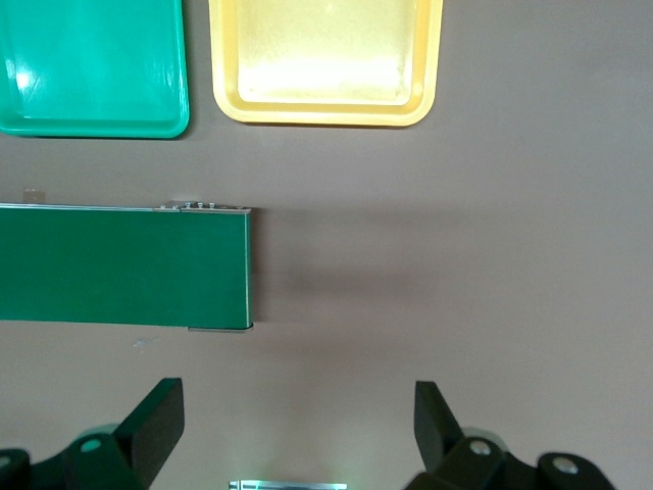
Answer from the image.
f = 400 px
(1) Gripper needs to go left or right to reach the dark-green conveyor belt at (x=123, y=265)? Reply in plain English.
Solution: Left!
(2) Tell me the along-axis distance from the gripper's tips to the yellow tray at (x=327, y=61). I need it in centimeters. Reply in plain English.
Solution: 35.2 cm.
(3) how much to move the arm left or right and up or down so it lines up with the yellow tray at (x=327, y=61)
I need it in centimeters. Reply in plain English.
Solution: Shift it 1.2 cm right and 24.9 cm up.
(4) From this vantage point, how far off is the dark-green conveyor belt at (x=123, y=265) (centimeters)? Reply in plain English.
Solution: I'd estimate 48.5 cm.
